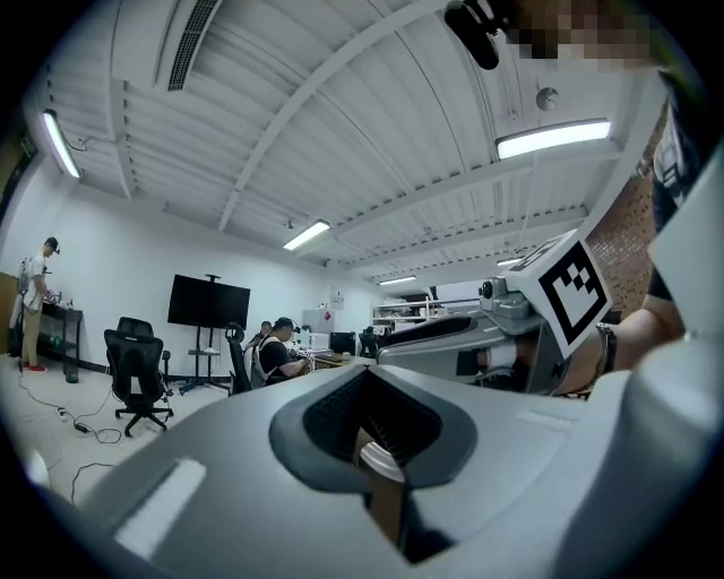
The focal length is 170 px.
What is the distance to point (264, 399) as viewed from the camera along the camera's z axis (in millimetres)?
60

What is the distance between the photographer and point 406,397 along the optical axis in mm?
68

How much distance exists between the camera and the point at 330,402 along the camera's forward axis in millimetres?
71

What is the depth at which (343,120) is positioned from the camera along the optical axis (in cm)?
141.0

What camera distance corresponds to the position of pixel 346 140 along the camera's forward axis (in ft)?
5.38

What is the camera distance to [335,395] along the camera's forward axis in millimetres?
74

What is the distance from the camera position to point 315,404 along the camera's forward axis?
0.06 metres

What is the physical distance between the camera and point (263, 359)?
1.63m

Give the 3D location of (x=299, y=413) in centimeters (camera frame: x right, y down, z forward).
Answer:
(-2.8, 5.7, 5.7)

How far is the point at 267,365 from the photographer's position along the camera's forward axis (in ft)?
5.27
